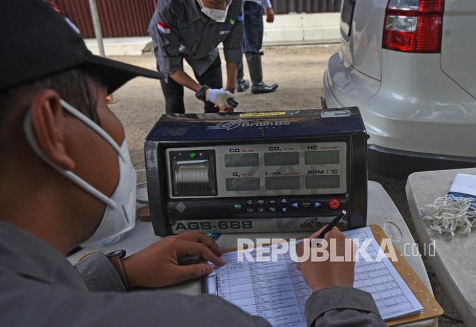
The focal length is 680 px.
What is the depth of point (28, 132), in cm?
96.3
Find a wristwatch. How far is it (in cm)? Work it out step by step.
Location: (119, 266)
Edges: (113, 251), (128, 290)
Size in pixels = sqrt((128 - 113)^2 + (290 - 251)^2) = 42 px
Physical size: about 7.4 cm
Depth = focal length * physical size / size in pixels = 680 * 7.4 / 42 = 119.8 cm
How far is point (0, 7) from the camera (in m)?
0.97
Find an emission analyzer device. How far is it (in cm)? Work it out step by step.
Location: (257, 171)
Edges: (147, 176), (365, 166)
Size in pixels = sqrt((365 - 147)^2 + (176 - 166)^2) = 218 px
Physical size: about 40.9 cm
Depth = focal length * physical size / size in pixels = 680 * 40.9 / 218 = 127.6 cm
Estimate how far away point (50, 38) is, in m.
0.98
